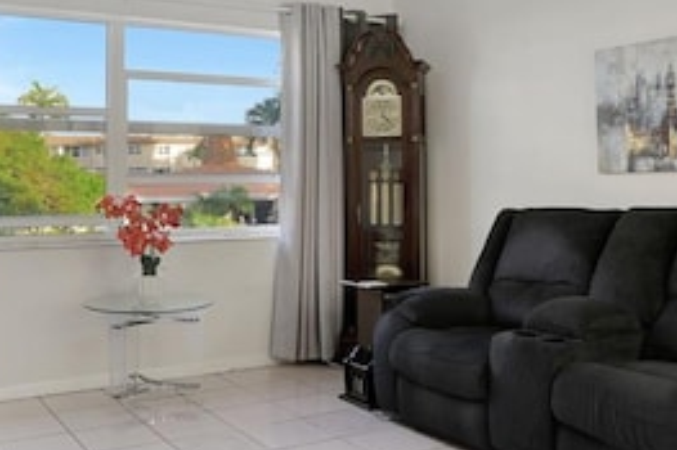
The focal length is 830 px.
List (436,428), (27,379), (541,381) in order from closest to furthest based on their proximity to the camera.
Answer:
1. (541,381)
2. (436,428)
3. (27,379)

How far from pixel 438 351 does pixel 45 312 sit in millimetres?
2205

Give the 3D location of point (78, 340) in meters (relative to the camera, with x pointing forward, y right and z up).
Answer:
(4.73, -1.44, -0.63)

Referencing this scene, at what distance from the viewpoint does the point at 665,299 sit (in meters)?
3.51

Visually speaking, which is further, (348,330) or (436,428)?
(348,330)

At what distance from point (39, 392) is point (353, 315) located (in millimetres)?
1794

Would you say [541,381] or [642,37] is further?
[642,37]

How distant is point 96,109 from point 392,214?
6.26 ft

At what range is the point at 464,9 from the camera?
5.07m

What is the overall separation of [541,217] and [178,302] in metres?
1.94

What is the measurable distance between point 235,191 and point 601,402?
2896mm

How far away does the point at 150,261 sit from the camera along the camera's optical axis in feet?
15.0

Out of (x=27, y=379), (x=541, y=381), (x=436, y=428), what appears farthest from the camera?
(x=27, y=379)

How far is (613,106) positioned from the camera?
4.13 m

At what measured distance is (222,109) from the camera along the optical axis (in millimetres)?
5212

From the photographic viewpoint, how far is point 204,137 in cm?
515

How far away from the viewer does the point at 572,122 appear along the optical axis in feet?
14.4

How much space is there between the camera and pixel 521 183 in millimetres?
4717

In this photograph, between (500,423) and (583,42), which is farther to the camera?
(583,42)

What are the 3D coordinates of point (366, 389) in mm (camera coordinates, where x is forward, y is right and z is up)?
(4401, 150, -839)

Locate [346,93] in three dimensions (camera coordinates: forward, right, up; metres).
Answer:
(5.30, 0.05, 0.85)

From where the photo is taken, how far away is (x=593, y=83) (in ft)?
13.9

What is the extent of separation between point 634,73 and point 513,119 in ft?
2.84
